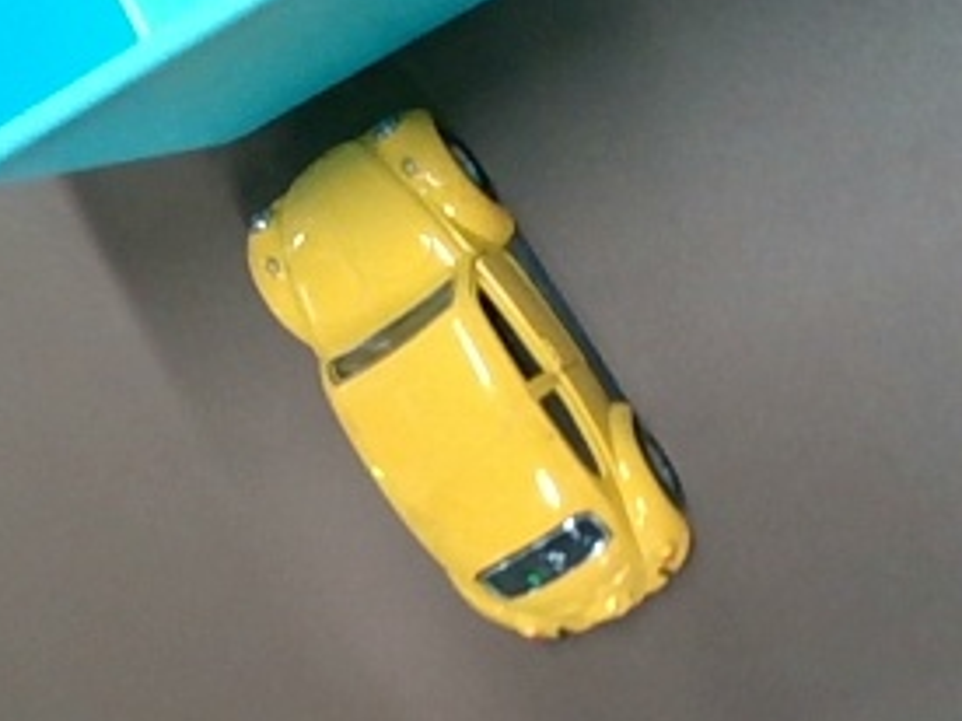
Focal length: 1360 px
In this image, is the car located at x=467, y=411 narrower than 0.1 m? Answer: yes
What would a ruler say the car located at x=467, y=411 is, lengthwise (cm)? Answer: around 10.5 cm
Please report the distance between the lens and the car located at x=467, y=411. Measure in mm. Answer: around 246 mm
